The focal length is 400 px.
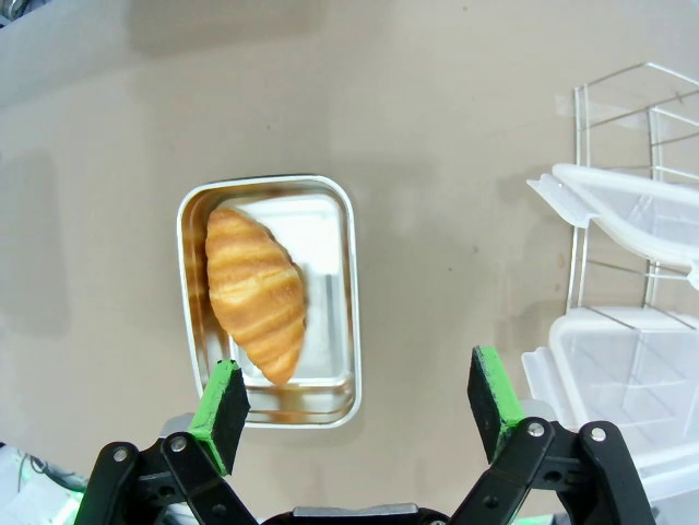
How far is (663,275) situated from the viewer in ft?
0.978

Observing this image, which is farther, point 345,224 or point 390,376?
point 390,376

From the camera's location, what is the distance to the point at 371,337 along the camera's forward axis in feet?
1.074

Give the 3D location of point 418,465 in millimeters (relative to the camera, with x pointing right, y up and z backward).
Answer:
(66, -185, -346)

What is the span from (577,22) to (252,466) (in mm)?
528

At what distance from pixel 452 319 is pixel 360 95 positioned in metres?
0.197

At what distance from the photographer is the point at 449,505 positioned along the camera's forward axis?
1.159 feet

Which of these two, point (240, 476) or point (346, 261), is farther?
point (240, 476)

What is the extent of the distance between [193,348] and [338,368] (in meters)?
0.122

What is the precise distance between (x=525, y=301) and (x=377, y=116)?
0.195 meters

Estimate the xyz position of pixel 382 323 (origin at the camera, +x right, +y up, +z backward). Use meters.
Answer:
(0.027, -0.043, -0.325)

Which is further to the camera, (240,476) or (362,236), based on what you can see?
(240,476)

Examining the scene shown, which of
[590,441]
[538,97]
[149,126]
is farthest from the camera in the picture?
[149,126]

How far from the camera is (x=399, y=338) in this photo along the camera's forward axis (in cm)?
32.6

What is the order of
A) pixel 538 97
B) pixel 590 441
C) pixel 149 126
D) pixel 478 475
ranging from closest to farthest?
pixel 590 441 < pixel 538 97 < pixel 149 126 < pixel 478 475

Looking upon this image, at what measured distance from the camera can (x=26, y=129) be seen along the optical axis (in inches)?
12.45

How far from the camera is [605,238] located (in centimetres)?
29.9

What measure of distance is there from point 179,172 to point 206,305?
0.118 meters

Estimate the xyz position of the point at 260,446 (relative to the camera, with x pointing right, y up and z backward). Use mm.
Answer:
(-87, -169, -353)

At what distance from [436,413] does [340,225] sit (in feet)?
0.609

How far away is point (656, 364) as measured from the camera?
31.2cm

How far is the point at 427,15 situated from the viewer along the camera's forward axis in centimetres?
28.0

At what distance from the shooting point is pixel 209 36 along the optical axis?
0.293 metres
